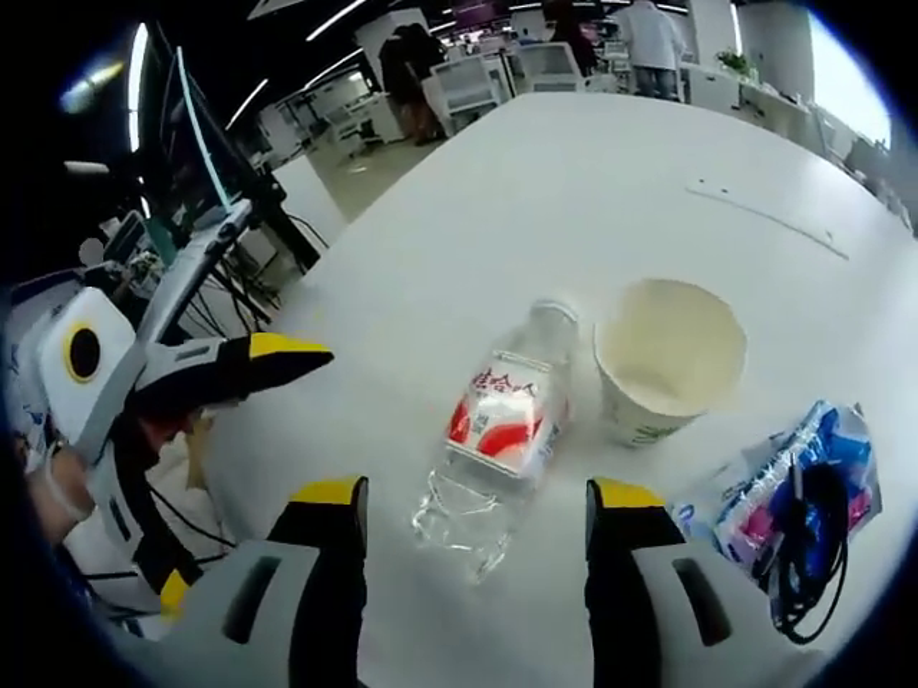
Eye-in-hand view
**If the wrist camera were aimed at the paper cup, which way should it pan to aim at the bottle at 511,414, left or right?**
Left.

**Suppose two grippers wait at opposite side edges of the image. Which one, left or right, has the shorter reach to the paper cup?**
Right.

